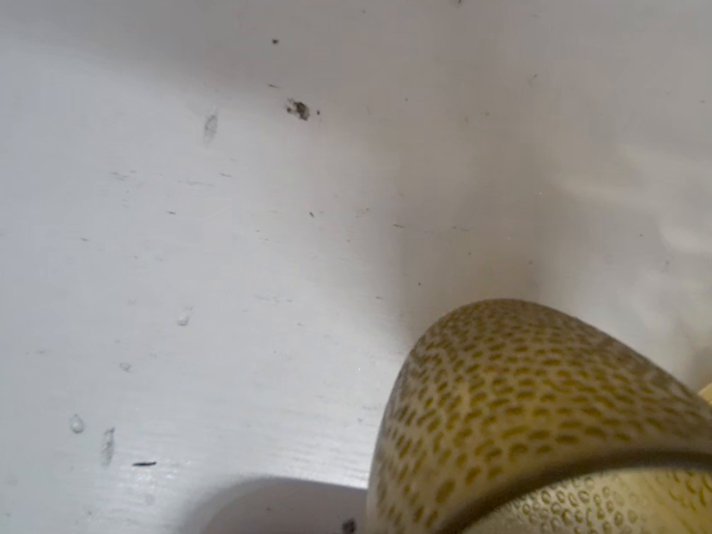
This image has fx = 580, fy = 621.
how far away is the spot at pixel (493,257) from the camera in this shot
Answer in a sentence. Seen from the camera, the spot at pixel (493,257) lies at a depth of 16.2cm.
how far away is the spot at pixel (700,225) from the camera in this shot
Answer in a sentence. Seen from the camera, the spot at pixel (700,225) lies at a depth of 16.1cm.
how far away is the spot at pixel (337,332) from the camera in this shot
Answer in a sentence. Seen from the camera, the spot at pixel (337,332) lies at a depth of 16.7cm.
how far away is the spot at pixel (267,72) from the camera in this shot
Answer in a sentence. Seen from the camera, the spot at pixel (267,72) lies at a depth of 14.8cm.
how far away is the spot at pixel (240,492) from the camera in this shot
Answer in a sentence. Seen from the camera, the spot at pixel (240,492) lies at a depth of 18.0cm.
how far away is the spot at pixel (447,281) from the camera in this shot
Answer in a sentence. Seen from the camera, the spot at pixel (447,281) lies at a depth of 16.3cm.
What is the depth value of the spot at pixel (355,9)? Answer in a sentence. Relative to the camera, the spot at pixel (355,9) sits at a depth of 14.5cm.
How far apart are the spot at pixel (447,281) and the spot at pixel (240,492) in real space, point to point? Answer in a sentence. The 3D distance between the spot at pixel (447,281) and the spot at pixel (240,492) comes to 8.7cm.
